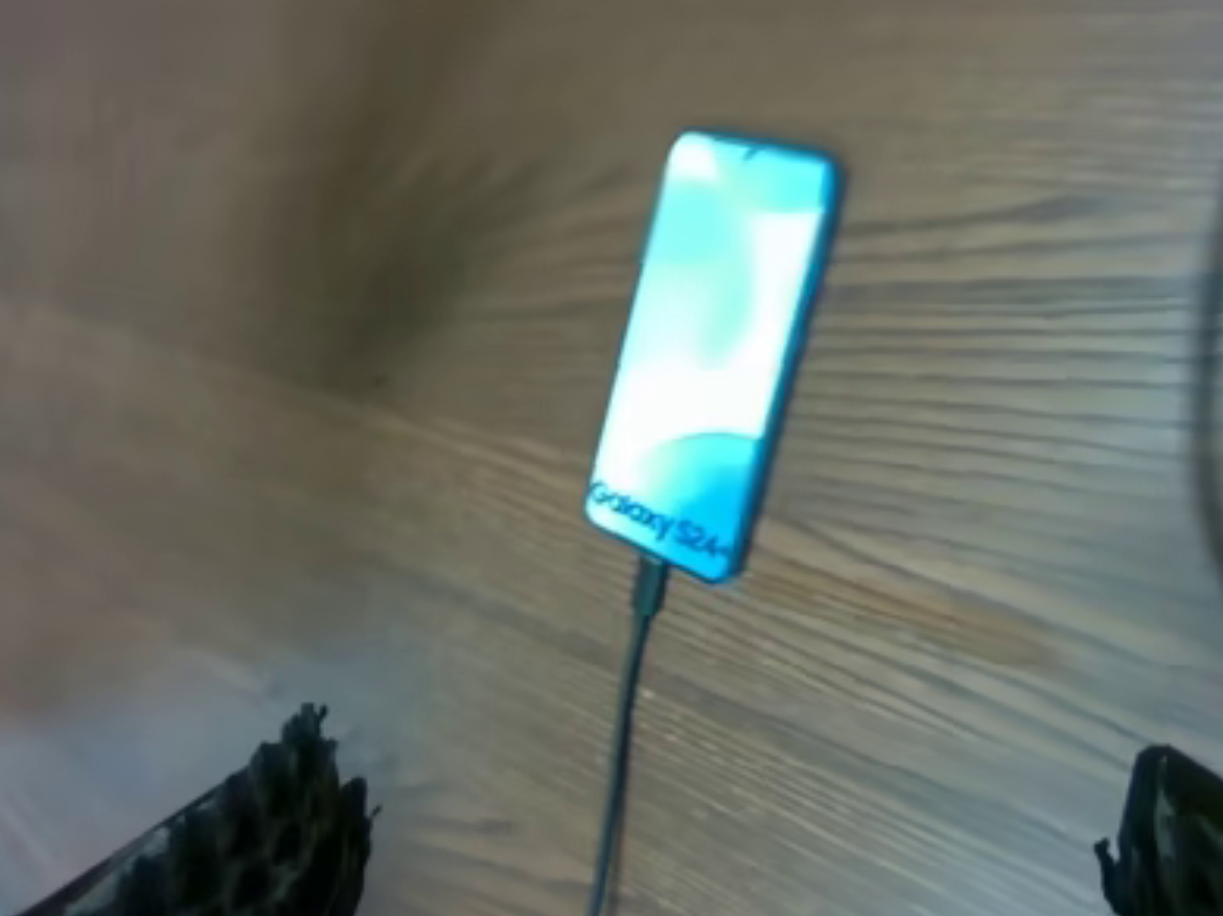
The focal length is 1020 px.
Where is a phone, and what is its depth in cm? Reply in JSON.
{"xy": [735, 258], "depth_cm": 37.0}
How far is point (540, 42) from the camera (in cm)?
43.8
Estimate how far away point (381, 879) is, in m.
0.488
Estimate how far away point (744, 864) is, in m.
0.373
